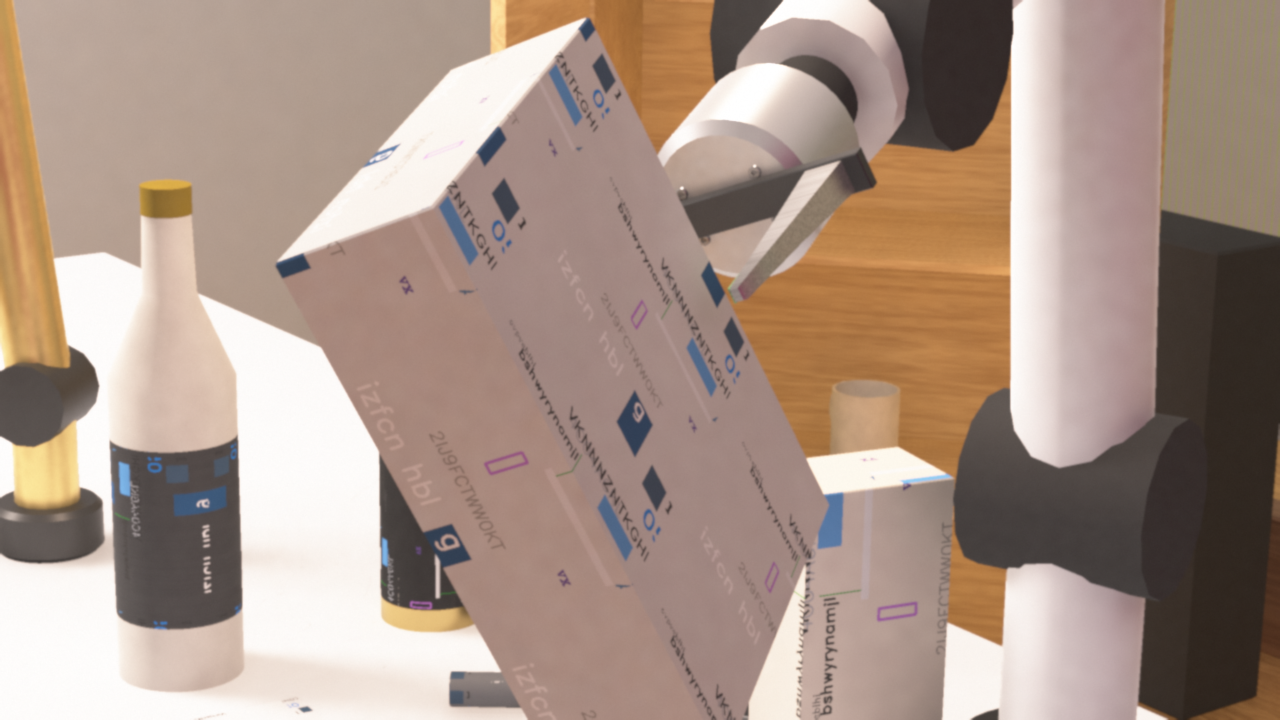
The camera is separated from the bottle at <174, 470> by 148 centimeters.
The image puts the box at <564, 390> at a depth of 80 centimeters.
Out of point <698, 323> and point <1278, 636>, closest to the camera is point <698, 323>.
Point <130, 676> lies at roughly 153 centimeters from the camera.
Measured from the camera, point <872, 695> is 140 centimeters away.
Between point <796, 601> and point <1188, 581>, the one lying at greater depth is point <1188, 581>.
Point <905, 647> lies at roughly 140 centimeters from the camera.
